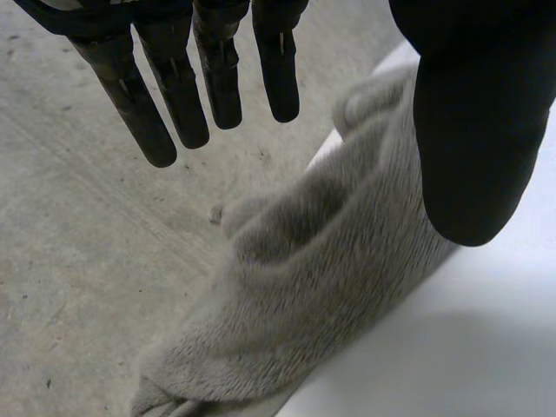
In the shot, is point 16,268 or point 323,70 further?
point 323,70

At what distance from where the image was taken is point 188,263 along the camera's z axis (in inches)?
18.73

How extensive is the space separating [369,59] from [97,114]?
0.630 meters

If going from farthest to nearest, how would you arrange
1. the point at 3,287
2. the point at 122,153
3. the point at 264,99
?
the point at 264,99
the point at 122,153
the point at 3,287

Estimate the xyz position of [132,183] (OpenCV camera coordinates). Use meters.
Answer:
(-0.201, -0.038, 0.467)

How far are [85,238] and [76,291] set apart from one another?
0.212 feet

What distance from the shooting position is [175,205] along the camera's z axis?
489 mm

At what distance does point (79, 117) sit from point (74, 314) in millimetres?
256

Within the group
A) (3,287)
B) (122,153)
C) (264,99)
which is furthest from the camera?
(264,99)

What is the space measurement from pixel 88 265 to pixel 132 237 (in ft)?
0.201

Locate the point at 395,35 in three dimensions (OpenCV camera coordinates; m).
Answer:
(0.314, -0.474, 0.909)

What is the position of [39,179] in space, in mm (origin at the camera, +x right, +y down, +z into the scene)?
(-293, -39, 414)

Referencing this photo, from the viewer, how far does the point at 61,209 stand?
0.417 m

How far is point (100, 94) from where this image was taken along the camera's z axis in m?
0.479

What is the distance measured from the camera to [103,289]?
1.364 feet

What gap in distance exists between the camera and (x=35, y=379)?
0.362m

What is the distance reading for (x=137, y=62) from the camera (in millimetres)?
520

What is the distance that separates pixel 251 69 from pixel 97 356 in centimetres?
51.6

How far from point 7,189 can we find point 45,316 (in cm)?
15.5

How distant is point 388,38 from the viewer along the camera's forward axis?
0.887 m

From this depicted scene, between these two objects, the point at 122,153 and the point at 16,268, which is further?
the point at 122,153

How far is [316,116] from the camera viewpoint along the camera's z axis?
67.7 centimetres

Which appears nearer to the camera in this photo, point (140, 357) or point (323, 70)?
point (140, 357)
